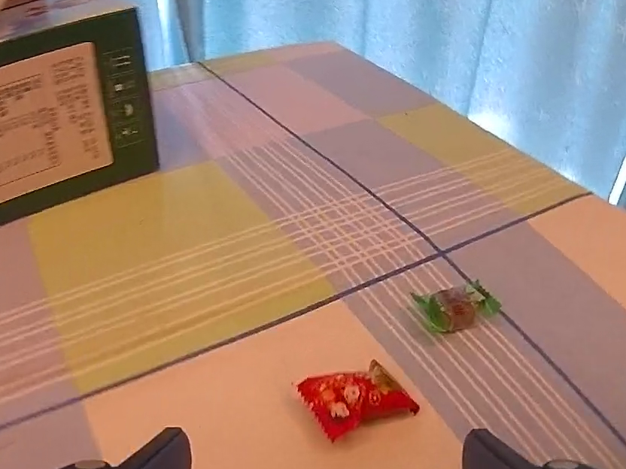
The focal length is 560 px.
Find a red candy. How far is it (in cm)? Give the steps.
Pixel: (341, 401)
Edge pixels: (312, 412), (398, 383)
Size in pixels = √((398 - 312)² + (412 - 383)²) = 91 px
True size ≈ 4.2 cm
Distance from the camera = focal length × true size / size in pixels = 560 × 4.2 / 91 = 25.8 cm
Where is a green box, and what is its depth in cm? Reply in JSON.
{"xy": [19, 119], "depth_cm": 31.7}
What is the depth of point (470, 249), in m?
0.35
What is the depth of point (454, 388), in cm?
26.8
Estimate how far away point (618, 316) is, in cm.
30.8
